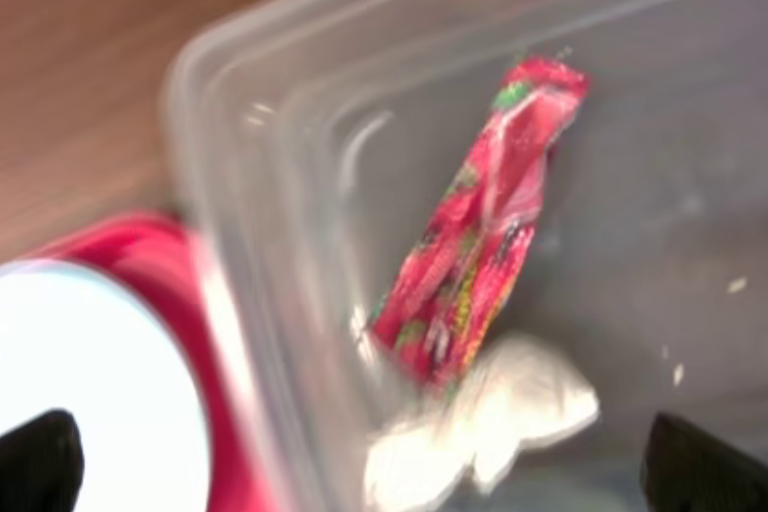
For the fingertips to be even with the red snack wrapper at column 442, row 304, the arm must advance 5.1 in.
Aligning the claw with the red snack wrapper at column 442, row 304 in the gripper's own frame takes 1.2 in to the right and 2.2 in down.
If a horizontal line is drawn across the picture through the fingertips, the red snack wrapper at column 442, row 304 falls above it.
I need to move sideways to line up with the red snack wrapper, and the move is 1.2 in to the right.
